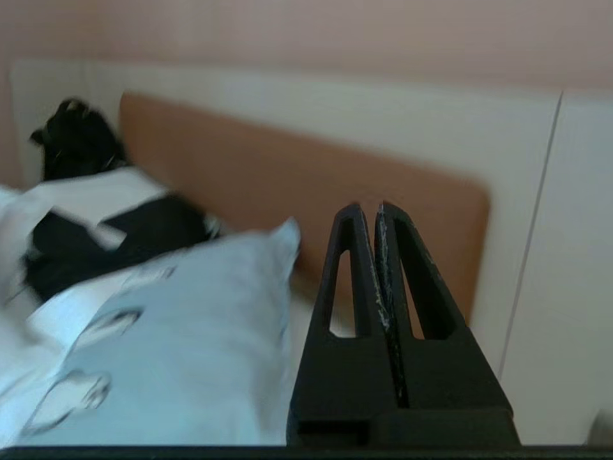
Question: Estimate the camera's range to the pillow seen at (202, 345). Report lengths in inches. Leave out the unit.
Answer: 19.5

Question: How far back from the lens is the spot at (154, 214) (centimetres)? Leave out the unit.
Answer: 126.3

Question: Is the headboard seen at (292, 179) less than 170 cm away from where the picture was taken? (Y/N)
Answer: Y

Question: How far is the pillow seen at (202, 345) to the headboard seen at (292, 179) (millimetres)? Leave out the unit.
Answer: 449

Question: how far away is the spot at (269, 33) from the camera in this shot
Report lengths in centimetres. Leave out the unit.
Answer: 94.6

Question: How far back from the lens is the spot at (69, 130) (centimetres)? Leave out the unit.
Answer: 179.3

